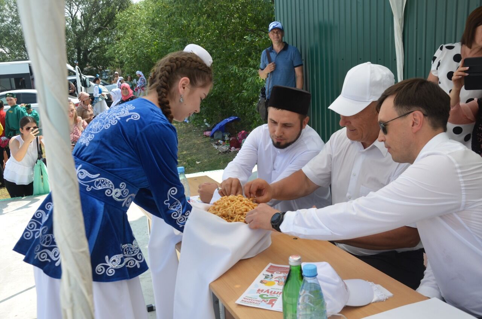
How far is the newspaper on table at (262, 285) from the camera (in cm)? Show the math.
Opposite edges: (235, 302), (282, 309)
Physical size ≈ 19.1 cm
Size in the image = √((282 − 235)² + (309 − 302)²) = 48 px
Focal length ≈ 420 px
Distance from the camera = focal length × physical size ÷ size in the image = 420 × 19.1 ÷ 48 = 167.1 cm
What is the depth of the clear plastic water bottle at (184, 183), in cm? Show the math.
Opposite edges: (180, 166), (189, 201)
Physical size ≈ 26.4 cm
Size in the image = √((189 − 180)² + (201 − 166)²) = 36 px
Distance from the camera = focal length × physical size ÷ size in the image = 420 × 26.4 ÷ 36 = 308.0 cm
